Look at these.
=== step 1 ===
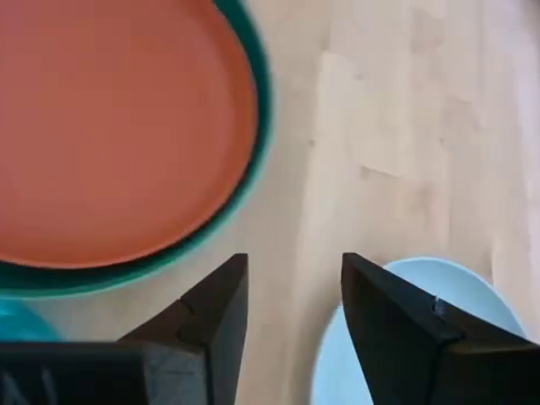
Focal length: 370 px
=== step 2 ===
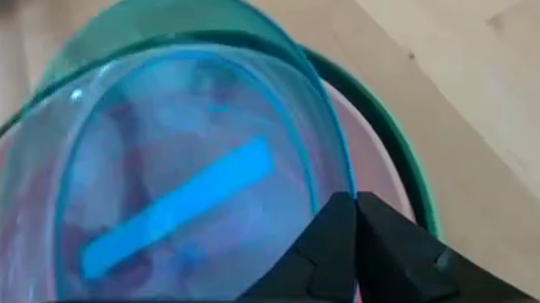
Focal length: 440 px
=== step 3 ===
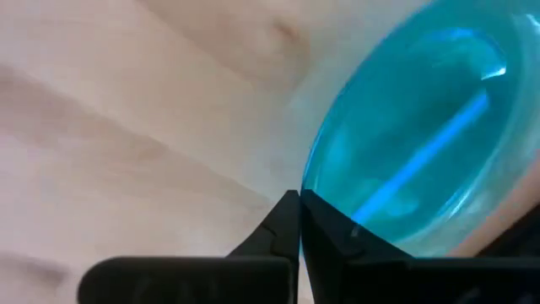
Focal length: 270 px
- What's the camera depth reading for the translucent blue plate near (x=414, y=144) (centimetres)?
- 14 cm
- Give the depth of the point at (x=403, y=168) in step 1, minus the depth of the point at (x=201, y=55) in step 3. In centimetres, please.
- 20 cm
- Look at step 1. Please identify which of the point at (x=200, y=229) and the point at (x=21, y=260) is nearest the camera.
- The point at (x=21, y=260)
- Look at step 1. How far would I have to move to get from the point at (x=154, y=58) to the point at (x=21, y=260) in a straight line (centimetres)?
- 14 cm
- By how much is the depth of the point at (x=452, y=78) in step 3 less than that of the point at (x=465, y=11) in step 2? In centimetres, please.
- 11 cm
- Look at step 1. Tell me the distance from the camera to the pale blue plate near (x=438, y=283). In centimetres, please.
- 29 cm
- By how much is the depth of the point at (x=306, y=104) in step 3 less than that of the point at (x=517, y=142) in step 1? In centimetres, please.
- 25 cm
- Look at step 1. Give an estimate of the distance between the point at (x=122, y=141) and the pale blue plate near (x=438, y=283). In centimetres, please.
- 25 cm
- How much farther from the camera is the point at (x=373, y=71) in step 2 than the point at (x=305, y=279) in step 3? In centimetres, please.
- 6 cm
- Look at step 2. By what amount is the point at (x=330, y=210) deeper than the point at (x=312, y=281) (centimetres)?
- 3 cm
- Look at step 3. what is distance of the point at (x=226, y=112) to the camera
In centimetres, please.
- 12 cm
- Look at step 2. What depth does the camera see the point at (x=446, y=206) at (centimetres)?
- 20 cm
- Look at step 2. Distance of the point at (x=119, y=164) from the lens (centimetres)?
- 18 cm
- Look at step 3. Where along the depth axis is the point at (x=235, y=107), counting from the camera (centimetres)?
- 12 cm
